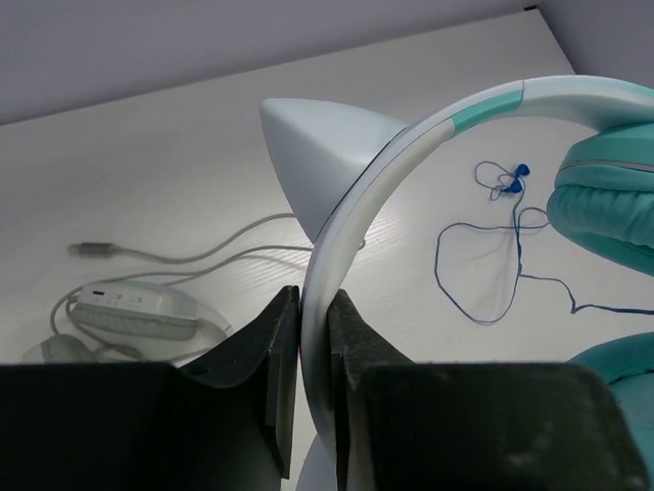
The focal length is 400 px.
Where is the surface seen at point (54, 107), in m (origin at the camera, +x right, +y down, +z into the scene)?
(-0.349, -0.182, 0.502)

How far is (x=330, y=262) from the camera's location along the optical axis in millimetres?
122

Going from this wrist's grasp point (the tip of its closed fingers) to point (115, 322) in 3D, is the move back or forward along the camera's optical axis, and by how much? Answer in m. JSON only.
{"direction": "forward", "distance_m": 0.227}

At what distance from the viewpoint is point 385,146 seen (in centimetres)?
12.3

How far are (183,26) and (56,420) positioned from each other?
0.541 metres

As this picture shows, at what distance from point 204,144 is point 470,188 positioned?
1.265 ft

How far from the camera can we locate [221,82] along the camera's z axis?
56.0cm

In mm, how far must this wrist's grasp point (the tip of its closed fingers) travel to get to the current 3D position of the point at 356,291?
376

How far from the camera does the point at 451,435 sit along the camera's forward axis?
3.0cm

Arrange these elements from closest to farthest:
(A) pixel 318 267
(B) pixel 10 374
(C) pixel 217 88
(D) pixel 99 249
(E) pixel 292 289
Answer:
1. (B) pixel 10 374
2. (A) pixel 318 267
3. (E) pixel 292 289
4. (D) pixel 99 249
5. (C) pixel 217 88

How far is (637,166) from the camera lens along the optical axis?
119mm

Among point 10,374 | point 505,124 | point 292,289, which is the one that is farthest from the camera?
point 505,124

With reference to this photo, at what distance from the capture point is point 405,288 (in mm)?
536

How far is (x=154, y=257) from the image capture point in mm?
481

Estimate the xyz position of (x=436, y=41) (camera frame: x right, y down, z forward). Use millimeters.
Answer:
(177, -347, 657)

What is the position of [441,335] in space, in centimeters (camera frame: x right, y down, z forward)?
(14.8, 11.1, 52.9)

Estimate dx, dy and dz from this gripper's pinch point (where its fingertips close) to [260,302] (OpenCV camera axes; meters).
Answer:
(-0.080, 0.047, 0.345)

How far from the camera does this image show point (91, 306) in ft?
1.253

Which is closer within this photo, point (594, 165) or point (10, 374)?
point (10, 374)

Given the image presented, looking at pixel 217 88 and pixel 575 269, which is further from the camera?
pixel 575 269

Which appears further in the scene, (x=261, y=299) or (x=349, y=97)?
(x=349, y=97)

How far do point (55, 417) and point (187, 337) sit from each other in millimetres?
412

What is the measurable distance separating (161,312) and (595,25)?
793 millimetres

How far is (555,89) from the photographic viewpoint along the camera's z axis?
11.9 cm

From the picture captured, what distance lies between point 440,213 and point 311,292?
0.486 metres

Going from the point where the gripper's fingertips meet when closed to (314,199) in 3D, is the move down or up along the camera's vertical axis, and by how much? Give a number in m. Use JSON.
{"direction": "up", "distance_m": 0.033}

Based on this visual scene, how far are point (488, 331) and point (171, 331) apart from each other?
40.4cm
